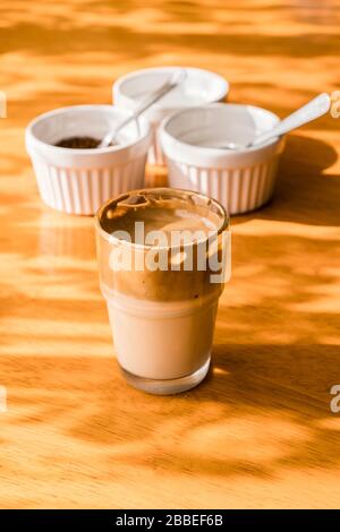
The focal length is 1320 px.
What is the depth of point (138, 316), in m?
0.78
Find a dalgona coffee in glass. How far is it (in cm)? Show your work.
Position in the image: (163, 283)
Opposite edges: (161, 188), (163, 392)
Size in pixels = sqrt((163 - 161)^2 + (392 - 188)^2) = 204 px
Actual size: about 12.2 cm
Distance = focal length * actual size / size in pixels = 1320 * 12.2 / 204 = 78.9 cm
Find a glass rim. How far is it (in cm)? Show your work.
Position in the image: (159, 190)
Opposite edges: (95, 224), (224, 209)
Size in pixels = sqrt((224 - 95)^2 + (224 - 209)^2) = 130 px
Actual size: about 7.6 cm
Distance = focal length * actual size / size in pixels = 1320 * 7.6 / 130 = 77.2 cm
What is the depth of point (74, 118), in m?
1.07
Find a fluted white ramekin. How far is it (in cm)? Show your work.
Position in the image: (86, 165)
Opposite edges: (32, 163), (147, 148)
Size in pixels = sqrt((147 - 32)^2 + (163 - 148)^2) = 116 px
Actual size: about 9.0 cm
Distance = focal length * actual size / size in pixels = 1320 * 9.0 / 116 = 102.4 cm
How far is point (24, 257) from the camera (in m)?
0.96
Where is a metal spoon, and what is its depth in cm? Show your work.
Position in the image: (289, 122)
Opposite edges: (221, 148), (330, 101)
Size in pixels = sqrt((330 - 221)^2 + (148 - 101)^2) = 119 px
Actual size: about 8.9 cm
Distance = focal length * actual size / size in pixels = 1320 * 8.9 / 119 = 98.7 cm
